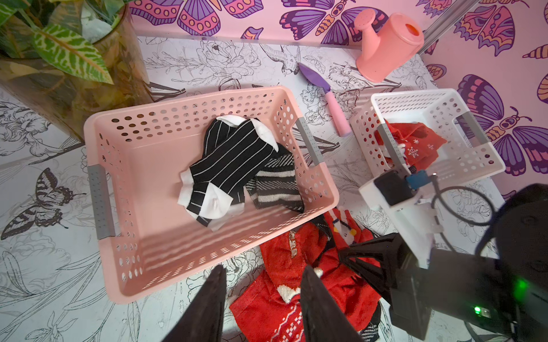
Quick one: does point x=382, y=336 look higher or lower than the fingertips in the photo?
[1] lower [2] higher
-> 1
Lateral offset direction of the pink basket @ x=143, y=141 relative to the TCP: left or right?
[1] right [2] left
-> 2
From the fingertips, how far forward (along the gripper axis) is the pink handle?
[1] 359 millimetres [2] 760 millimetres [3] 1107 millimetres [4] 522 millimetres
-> 1
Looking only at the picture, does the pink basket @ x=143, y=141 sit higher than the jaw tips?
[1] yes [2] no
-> 1
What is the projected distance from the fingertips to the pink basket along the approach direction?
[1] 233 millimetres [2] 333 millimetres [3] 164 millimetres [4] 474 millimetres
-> 1
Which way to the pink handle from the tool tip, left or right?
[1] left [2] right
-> 2
